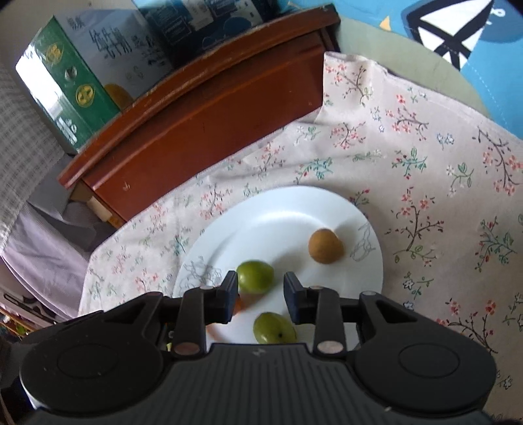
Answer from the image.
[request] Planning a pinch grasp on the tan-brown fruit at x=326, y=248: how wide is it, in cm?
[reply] Maybe 2.6 centimeters.
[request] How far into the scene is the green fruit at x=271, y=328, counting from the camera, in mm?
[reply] It's 160 millimeters away.
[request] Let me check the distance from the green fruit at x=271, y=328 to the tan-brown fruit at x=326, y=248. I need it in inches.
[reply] Approximately 2.9 inches.
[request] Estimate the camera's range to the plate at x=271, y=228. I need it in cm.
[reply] Maybe 25.3 centimeters.
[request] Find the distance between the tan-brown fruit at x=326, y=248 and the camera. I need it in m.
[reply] 0.186 meters or so.
